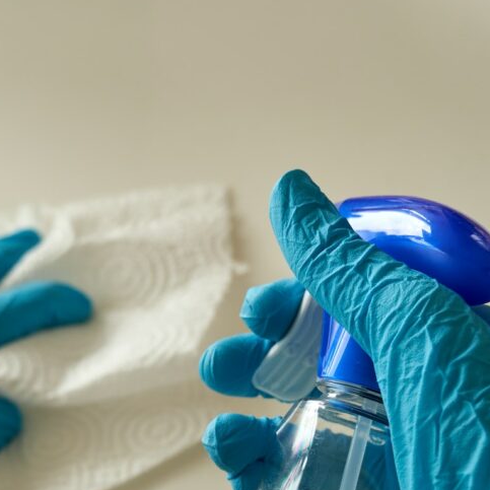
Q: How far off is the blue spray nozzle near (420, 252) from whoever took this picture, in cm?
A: 43.0
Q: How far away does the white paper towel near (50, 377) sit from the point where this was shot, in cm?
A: 60.3
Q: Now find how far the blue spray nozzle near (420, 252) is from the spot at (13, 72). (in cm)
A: 32.5
